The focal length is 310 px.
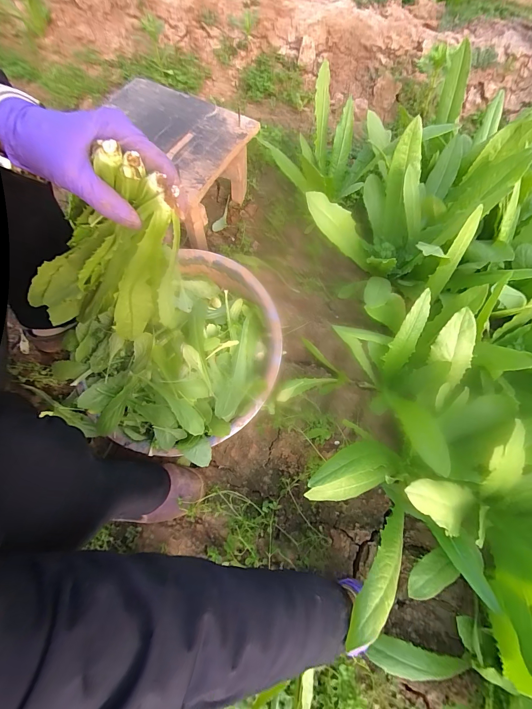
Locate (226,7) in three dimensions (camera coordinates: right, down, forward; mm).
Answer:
(-105, -927, 823)

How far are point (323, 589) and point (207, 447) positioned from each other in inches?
9.35

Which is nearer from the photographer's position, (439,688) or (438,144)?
(439,688)

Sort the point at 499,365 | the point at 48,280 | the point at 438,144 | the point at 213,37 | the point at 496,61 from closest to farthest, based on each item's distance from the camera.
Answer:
the point at 48,280 → the point at 499,365 → the point at 438,144 → the point at 496,61 → the point at 213,37

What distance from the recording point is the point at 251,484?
579mm

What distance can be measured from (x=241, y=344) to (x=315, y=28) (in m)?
0.911

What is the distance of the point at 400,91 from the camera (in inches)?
32.40

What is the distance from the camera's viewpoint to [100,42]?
2.958 ft

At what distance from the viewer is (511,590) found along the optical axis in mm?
377

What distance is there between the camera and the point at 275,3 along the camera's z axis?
830mm

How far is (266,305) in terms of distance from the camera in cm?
56.1

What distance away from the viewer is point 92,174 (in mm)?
236

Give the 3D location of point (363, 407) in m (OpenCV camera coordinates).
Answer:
(0.189, 0.102, 0.598)

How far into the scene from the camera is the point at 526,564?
42.4 cm

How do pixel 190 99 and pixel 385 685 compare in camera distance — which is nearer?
pixel 385 685

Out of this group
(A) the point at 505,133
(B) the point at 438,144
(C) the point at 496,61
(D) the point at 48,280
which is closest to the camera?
(D) the point at 48,280

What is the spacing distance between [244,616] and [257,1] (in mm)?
1298

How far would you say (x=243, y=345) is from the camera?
538 millimetres

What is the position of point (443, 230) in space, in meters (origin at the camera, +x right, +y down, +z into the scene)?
(0.293, -0.204, 0.508)

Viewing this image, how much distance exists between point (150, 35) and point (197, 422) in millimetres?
1026

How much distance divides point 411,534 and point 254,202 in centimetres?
77.5

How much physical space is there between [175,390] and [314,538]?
352 mm
